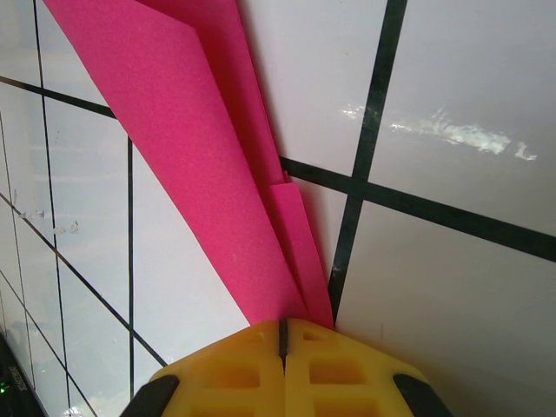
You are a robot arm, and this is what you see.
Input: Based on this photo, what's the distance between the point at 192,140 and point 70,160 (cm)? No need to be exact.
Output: 13 centimetres
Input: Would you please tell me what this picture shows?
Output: A yellow gripper is at the end of a folded piece of bright pink paper, over a shiny white surface marked with dark crossing lines.
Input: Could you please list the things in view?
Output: There is a folded piece of pink paper, a yellow and black gripper, a glossy white surface with dark lines, and part of a black object with small green lights.
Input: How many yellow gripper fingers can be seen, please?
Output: There are two yellow gripper fingers.
